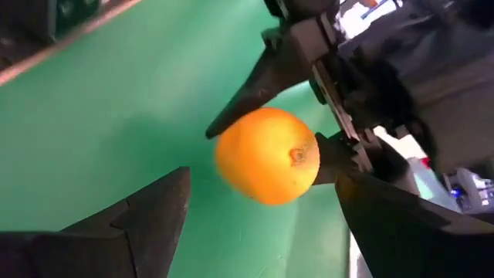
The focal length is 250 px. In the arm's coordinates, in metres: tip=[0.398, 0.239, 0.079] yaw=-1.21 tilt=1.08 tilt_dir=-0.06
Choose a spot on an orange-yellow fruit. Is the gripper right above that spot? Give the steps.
Orange-yellow fruit: at (266, 147)
Going straight down, the gripper lands at: (184, 221)
Offset right in the image: about -0.001 m
Offset up in the image: about 0.017 m
Image right, in the arm's axes = (cos(yaw), sin(yaw)) = (cos(-1.21), sin(-1.21)) = (0.353, -0.936)
Image up, in the arm's axes = (-sin(yaw), cos(yaw)) = (0.936, 0.353)
Move = offset right * image right + offset up * image up = -0.001 * (0.353, -0.936) + 0.017 * (0.936, 0.353) = (0.016, 0.007) m
New position = tip + move = (0.398, 0.239) + (0.016, 0.007) = (0.414, 0.246) m
Length of the move = sqrt(0.016^2 + 0.007^2) = 0.017 m
Lined up (within 0.02 m)? 0.017 < 0.02, so yes
